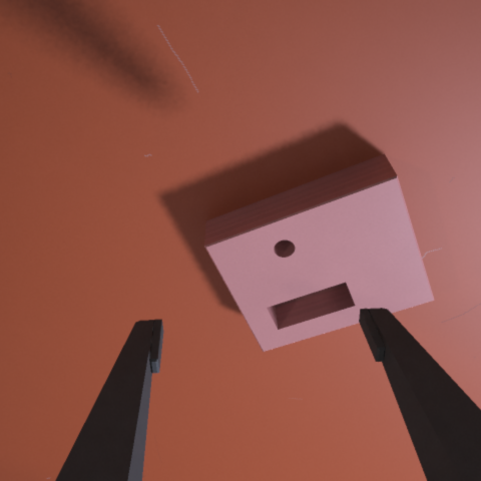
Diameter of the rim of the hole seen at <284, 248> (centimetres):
0.7 centimeters
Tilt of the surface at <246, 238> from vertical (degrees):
89°
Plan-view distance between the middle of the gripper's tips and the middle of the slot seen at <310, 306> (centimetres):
3.6 centimeters
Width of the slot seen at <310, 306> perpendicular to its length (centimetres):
1.1 centimeters
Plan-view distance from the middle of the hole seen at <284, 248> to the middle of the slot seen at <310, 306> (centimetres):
2.7 centimeters
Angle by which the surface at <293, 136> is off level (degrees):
0°
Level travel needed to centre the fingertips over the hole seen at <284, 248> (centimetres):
1.1 centimeters
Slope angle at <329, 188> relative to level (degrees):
90°
